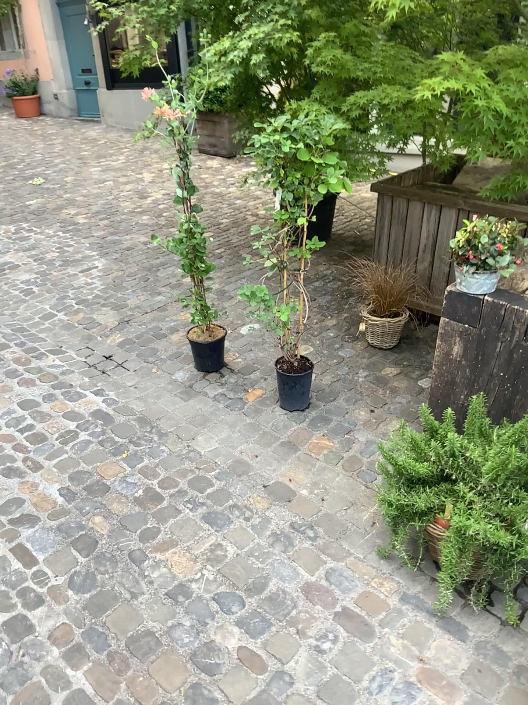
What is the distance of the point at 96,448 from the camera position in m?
2.45

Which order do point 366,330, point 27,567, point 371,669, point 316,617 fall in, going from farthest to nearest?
point 366,330 → point 27,567 → point 316,617 → point 371,669

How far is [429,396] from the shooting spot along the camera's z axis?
2.23 metres

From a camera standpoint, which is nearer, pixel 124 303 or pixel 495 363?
pixel 495 363

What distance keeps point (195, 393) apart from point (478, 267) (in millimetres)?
1483

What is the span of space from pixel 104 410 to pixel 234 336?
0.96 metres

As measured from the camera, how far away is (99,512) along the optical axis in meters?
2.11

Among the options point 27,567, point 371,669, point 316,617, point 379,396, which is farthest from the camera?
point 379,396

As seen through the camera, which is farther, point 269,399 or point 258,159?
point 269,399

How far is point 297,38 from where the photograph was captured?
323 centimetres

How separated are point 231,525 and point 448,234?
2.00m

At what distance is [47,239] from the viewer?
4.94 meters

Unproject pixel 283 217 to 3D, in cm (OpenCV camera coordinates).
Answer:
(8, -51, 234)

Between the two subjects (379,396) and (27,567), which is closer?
(27,567)

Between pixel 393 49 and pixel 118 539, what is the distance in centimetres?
268

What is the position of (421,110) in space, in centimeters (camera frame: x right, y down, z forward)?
(70, -103, 258)

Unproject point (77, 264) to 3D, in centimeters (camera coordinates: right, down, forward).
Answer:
(-142, -61, 446)

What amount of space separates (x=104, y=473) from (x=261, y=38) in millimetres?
2332

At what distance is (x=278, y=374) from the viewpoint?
268 centimetres

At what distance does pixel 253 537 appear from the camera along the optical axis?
6.59ft

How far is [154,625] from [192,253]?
1657 mm

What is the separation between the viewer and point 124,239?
4926 mm

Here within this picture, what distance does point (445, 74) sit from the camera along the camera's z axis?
1987mm
